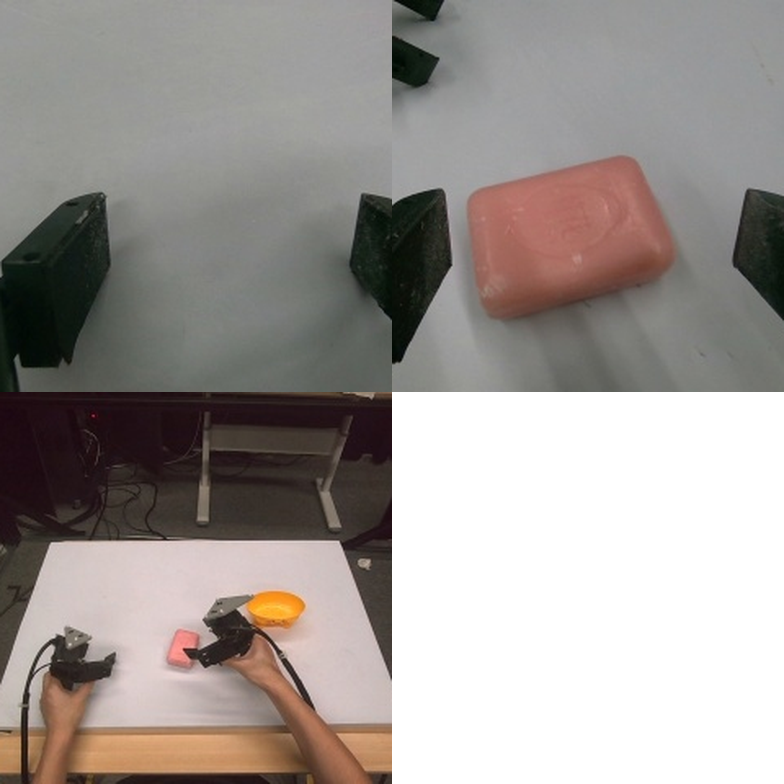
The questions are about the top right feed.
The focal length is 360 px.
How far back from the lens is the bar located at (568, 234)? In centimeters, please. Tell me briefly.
The camera is separated from the bar located at (568, 234) by 13.6 centimeters.
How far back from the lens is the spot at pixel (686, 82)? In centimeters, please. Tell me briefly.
The camera is separated from the spot at pixel (686, 82) by 22.1 centimeters.
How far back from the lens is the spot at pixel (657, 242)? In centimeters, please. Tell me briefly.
The camera is separated from the spot at pixel (657, 242) by 13.7 centimeters.
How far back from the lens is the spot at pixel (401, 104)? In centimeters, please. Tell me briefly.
The camera is separated from the spot at pixel (401, 104) by 21.4 centimeters.
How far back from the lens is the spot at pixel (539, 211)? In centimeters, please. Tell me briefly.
The camera is separated from the spot at pixel (539, 211) by 14.1 centimeters.
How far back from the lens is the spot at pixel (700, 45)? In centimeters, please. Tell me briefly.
The camera is separated from the spot at pixel (700, 45) by 23.9 centimeters.
